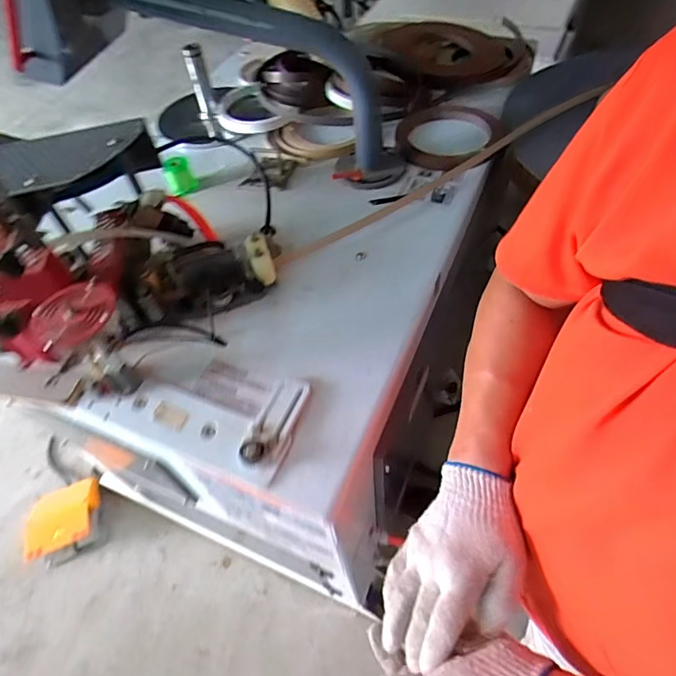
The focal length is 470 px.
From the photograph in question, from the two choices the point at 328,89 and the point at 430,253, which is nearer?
the point at 430,253

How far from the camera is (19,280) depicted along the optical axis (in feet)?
2.138

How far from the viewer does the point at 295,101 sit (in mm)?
1178

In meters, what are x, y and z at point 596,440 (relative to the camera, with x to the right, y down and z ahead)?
(0.157, 0.062, 0.285)

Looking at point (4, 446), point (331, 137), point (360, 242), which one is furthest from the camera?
point (4, 446)

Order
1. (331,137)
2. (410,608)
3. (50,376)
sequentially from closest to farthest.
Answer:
(410,608), (50,376), (331,137)

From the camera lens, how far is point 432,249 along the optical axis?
0.914 m

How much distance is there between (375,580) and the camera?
1.260 m

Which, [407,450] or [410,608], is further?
[407,450]

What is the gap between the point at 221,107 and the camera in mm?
1255

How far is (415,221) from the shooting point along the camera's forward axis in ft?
3.101

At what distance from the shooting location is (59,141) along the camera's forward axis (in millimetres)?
826

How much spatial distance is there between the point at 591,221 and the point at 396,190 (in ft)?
2.480

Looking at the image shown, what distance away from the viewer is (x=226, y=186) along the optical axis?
3.475 ft

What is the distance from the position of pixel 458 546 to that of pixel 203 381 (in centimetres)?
47.7

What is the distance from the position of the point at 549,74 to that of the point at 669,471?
129.5 centimetres

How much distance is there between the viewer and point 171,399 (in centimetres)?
72.2

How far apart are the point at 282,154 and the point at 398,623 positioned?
988 millimetres

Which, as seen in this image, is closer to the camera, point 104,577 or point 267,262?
point 267,262

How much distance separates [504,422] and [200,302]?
0.570 m

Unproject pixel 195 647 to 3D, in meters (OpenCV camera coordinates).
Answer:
(-0.380, 0.826, 1.257)

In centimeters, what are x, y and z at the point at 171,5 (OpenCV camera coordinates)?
(-30.8, -61.4, 87.0)

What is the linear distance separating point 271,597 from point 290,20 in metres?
1.388
